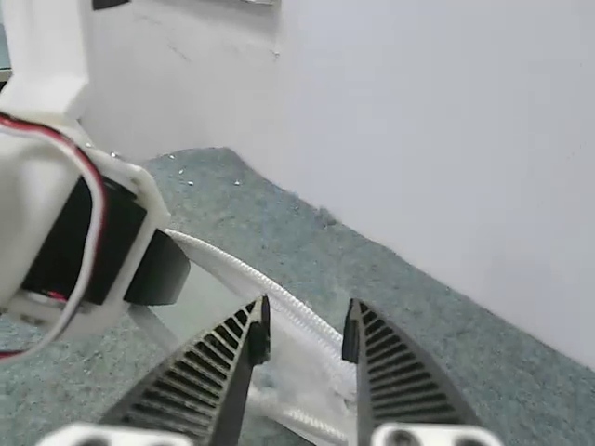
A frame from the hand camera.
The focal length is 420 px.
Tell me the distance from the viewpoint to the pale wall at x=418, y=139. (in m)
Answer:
It's 0.470 metres away.
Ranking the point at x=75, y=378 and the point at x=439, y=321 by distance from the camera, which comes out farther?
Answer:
That's the point at x=439, y=321.
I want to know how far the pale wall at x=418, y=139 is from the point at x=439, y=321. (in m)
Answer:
Around 0.208 metres.
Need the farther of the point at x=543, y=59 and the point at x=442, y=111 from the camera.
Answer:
Probably the point at x=442, y=111.
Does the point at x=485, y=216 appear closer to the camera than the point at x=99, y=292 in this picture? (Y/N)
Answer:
N
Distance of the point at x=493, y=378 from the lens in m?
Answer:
Estimated at 0.420 metres.
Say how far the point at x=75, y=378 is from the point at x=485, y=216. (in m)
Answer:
Straight line: 0.415 metres.
